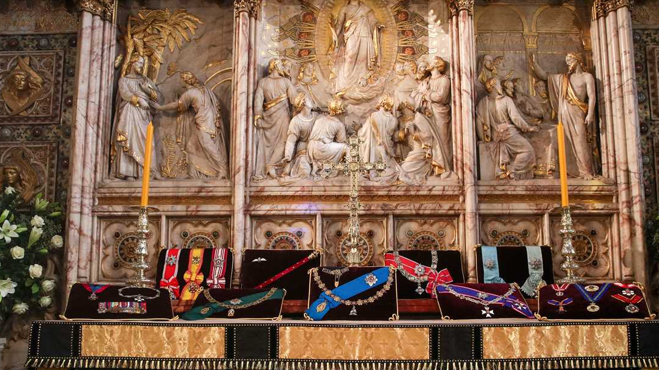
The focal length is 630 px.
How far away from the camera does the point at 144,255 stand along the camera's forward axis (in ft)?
17.4

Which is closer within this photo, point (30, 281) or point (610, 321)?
point (610, 321)

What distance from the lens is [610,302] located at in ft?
14.4

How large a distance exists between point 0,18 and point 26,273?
3.79 m

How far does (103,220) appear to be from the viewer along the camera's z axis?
8010mm

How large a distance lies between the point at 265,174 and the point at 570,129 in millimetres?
4003

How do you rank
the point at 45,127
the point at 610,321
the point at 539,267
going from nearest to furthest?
1. the point at 610,321
2. the point at 539,267
3. the point at 45,127

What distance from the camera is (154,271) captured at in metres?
7.84

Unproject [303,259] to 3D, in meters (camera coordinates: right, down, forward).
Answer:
(-0.28, 0.82, 6.88)

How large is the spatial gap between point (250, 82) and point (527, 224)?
3.96 metres

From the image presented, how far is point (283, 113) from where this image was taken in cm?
824

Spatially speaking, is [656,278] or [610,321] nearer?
[610,321]

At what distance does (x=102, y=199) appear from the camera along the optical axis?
8003mm

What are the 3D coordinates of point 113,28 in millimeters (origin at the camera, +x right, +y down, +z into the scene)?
(-2879, -2078, 8500)

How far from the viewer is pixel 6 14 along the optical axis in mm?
8793

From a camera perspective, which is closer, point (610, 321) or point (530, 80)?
point (610, 321)

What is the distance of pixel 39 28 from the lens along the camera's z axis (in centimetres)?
873

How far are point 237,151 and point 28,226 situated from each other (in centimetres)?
259

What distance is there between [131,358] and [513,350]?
8.32 feet

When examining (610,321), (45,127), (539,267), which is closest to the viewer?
(610,321)

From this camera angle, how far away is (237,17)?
26.9 ft

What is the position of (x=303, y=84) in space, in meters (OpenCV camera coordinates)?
(-0.35, -1.36, 8.52)

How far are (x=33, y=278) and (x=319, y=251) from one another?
3306mm
